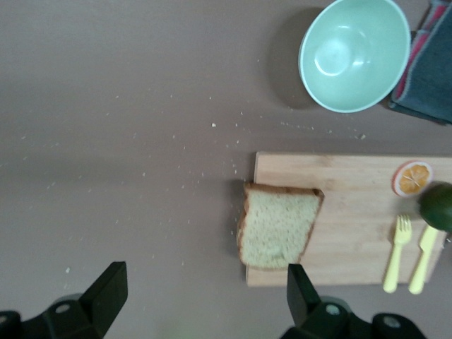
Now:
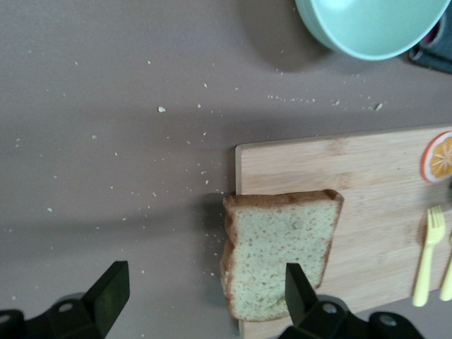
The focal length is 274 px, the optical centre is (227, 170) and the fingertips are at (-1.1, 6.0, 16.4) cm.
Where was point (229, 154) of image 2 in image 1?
[251, 156]
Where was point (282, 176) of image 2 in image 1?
[285, 175]
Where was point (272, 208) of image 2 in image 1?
[273, 194]
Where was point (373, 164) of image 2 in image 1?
[353, 176]
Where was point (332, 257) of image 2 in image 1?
[316, 237]
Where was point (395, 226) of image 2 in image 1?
[369, 224]
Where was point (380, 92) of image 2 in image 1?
[364, 127]
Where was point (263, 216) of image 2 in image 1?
[266, 198]
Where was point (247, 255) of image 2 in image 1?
[254, 221]
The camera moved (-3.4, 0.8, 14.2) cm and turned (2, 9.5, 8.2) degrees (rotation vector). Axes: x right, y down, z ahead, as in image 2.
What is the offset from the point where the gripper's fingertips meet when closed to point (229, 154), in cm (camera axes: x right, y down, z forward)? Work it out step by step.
Match in image 1: (251, 156)
Lens distortion: small
Corrected for the turn = (251, 156) rotated by (-2, -9.5, -8.2) degrees = (204, 166)
Parallax in x = 204 - 229 = -25 px
Pixels from centre = 204 - 227 = -23 px
Depth = (focal length * move right - pixels from centre * move ahead) / parallax = (274 * (-3.4) - (-23) * 14.2) / (-25) = (-931.6 - (-326.6)) / (-25) = -605 / (-25) = 24.2 cm
Right of the camera = (x - centre x) * depth / focal length = (229 - 227) * 24.2 / 274 = 0.2 cm
Down from the camera = (y - centre y) * depth / focal length = (154 - 170) * 24.2 / 274 = -1.4 cm
Offset = (right, down, depth) - fingertips = (0.2, -1.4, 24.2) - (-1.1, 6.0, 16.4) = (1.3, -7.4, 7.8) cm
Between the fingers? no
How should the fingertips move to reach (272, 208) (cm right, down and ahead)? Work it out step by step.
Match in image 1: (273, 194)
Lens distortion: small
Corrected for the turn = (273, 194) rotated by (-2, -9.5, -8.2) degrees = (231, 200)
Parallax in x = 231 - 272 = -41 px
Pixels from centre = 231 - 227 = 4 px
Depth = (focal length * move right - pixels from centre * move ahead) / parallax = (274 * (-3.4) - 4 * 14.2) / (-41) = (-931.6 - 56.8) / (-41) = -988.4 / (-41) = 24.1 cm
Right of the camera = (x - centre x) * depth / focal length = (272 - 227) * 24.1 / 274 = 4.0 cm
Down from the camera = (y - centre y) * depth / focal length = (208 - 170) * 24.1 / 274 = 3.3 cm
Offset = (right, down, depth) - fingertips = (4.0, 3.3, 24.1) - (-1.1, 6.0, 16.4) = (5.1, -2.7, 7.7) cm
Between the fingers? no
